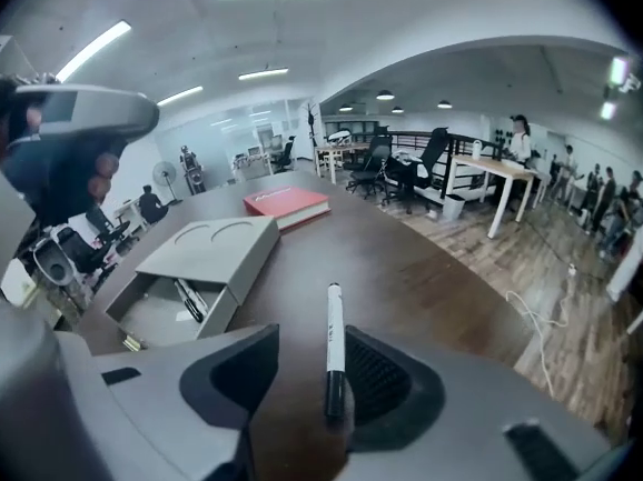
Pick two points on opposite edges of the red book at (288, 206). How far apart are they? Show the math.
True span ≈ 17.1 cm
Edges: (258, 213), (327, 199)
Span in pixels = sqrt((327 - 258)^2 + (213 - 199)^2) = 70 px
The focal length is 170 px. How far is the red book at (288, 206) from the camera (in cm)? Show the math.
Depth = focal length * true span / span in pixels = 170 * 17.1 / 70 = 41.5 cm
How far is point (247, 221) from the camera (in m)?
0.315
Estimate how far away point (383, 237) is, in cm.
30.5
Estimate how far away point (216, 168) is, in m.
4.469
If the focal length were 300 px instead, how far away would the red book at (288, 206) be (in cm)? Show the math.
Depth = focal length * true span / span in pixels = 300 * 17.1 / 70 = 73.3 cm
